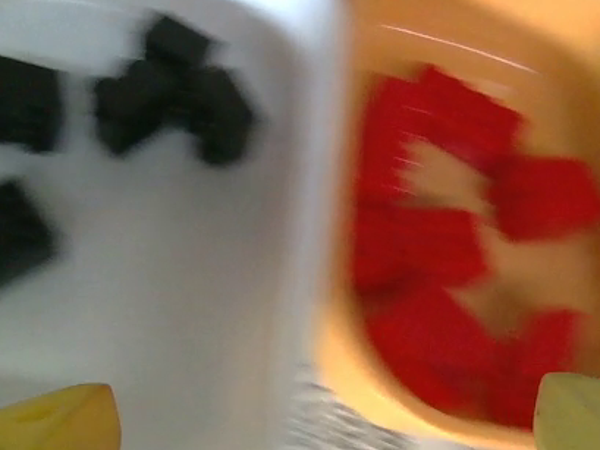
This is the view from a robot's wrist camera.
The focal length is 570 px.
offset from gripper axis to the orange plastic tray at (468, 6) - Right 82 millimeters, up 30 millimeters.
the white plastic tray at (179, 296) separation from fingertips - 142 millimeters.
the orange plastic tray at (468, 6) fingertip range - 277 millimeters.
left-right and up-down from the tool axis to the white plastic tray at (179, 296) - Left 56 millimeters, down 61 millimeters.
